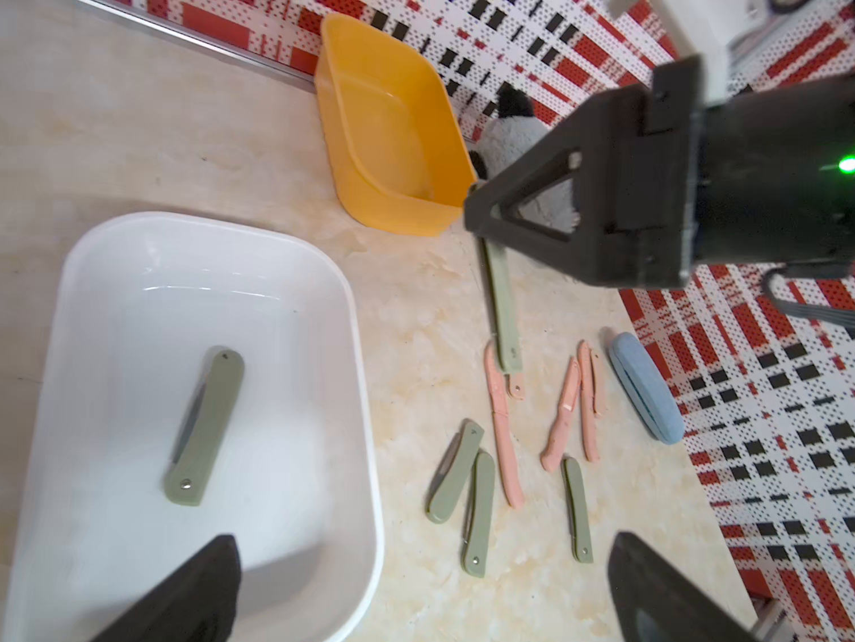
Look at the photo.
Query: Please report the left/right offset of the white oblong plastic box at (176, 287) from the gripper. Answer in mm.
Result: Estimate: 183 millimeters left.
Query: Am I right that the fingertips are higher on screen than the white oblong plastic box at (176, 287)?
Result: No.
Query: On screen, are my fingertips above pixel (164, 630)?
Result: Yes.
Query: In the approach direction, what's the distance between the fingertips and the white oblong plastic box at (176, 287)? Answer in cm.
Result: Approx. 20.9 centimeters.
